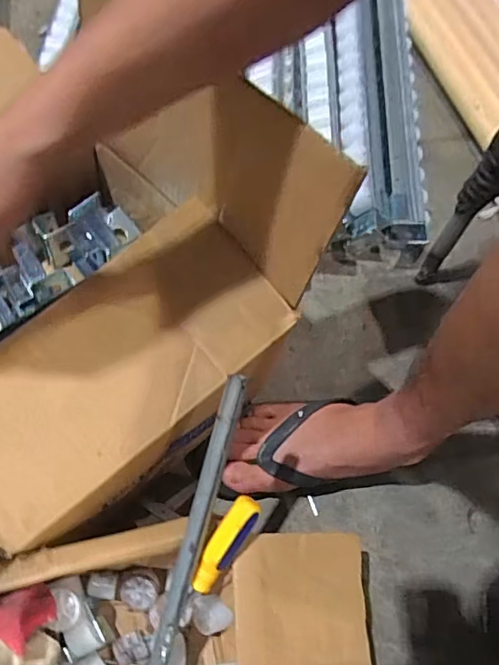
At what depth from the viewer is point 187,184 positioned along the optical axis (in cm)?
48.1

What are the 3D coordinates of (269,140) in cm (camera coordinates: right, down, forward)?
(0.6, -11.9, 40.1)

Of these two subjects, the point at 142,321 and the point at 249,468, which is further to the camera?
the point at 249,468

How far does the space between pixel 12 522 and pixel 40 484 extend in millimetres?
34

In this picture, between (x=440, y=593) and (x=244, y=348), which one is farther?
(x=440, y=593)

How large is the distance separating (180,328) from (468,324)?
0.21m

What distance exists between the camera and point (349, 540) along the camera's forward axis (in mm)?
448

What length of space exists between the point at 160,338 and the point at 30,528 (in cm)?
18.7

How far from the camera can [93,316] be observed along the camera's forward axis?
419mm

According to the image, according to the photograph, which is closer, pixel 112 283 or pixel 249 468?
pixel 112 283

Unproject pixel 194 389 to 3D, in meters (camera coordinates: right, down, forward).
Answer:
(-0.047, 0.054, 0.418)

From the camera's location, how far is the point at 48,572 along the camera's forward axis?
0.33 m

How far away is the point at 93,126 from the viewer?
1.015 feet

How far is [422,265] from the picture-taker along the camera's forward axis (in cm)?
74.6

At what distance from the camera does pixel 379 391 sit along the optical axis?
63.9 cm

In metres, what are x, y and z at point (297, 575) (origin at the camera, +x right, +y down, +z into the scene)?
(0.040, 0.208, 0.406)

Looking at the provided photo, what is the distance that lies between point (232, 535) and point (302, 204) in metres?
0.24

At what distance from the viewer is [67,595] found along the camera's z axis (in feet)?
1.25

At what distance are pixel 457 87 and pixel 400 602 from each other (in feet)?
2.50

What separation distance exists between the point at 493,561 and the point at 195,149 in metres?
0.49

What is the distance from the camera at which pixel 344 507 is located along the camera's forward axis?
0.55 meters
